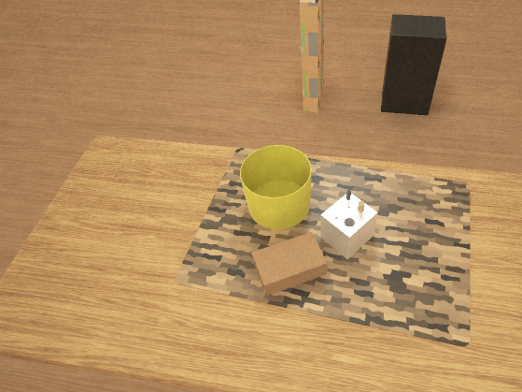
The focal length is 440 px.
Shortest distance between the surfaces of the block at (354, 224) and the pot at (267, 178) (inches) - 2.2 inches
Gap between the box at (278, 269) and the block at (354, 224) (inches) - 0.9 inches
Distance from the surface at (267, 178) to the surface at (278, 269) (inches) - 10.0 inches
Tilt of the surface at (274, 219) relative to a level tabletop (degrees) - 87 degrees
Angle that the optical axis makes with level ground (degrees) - 50 degrees
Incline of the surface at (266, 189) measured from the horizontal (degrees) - 1 degree
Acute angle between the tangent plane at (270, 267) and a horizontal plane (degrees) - 0 degrees
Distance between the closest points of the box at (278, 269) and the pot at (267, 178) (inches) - 2.1 inches
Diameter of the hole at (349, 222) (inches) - 0.8 inches
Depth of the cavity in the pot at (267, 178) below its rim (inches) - 4.2 inches
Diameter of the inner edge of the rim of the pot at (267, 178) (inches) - 5.6 inches
